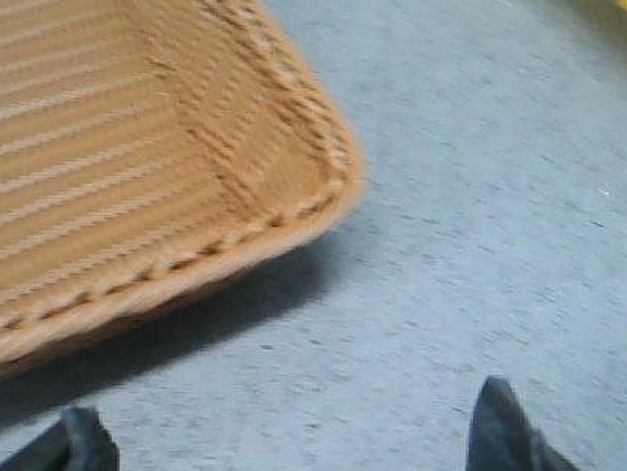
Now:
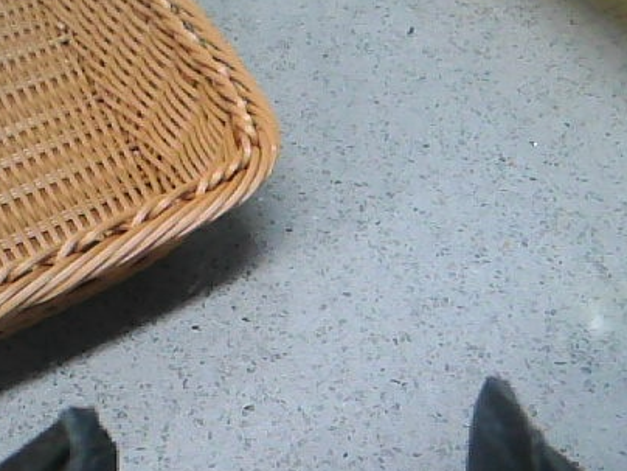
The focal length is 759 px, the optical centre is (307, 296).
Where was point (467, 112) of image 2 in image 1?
[536, 158]
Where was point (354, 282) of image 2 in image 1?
[420, 312]
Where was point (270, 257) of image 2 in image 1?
[341, 285]
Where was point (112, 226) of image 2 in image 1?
[207, 245]
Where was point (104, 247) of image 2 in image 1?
[200, 265]
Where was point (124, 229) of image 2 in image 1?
[219, 249]
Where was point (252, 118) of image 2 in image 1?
[342, 154]
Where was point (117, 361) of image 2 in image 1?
[192, 373]
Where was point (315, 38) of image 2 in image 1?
[391, 81]
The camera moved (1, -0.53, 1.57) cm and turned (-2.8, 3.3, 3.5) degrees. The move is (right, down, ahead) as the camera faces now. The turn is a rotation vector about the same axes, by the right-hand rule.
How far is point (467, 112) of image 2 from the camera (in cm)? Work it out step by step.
Same point in image 1: (536, 158)
Lens distortion: small
Corrected for the turn = (536, 158) rotated by (2.8, -3.3, -3.5) degrees = (481, 109)
Parallax in x = 481 - 467 = 14 px
Pixels from centre = 481 - 307 = 174 px
Depth = (focal length * move right - pixels from centre * move ahead) / parallax = (759 * 1 - 174 * 1.57) / 14 = (759 - 273.18) / 14 = 485.82 / 14 = 34.7 cm
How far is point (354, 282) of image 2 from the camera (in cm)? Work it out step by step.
Same point in image 1: (420, 312)
Lens distortion: small
Corrected for the turn = (420, 312) rotated by (2.8, -3.3, -3.5) degrees = (375, 269)
Parallax in x = 375 - 354 = 21 px
Pixels from centre = 375 - 307 = 68 px
Depth = (focal length * move right - pixels from centre * move ahead) / parallax = (759 * 1 - 68 * 1.57) / 21 = (759 - 106.76) / 21 = 652.24 / 21 = 31.1 cm
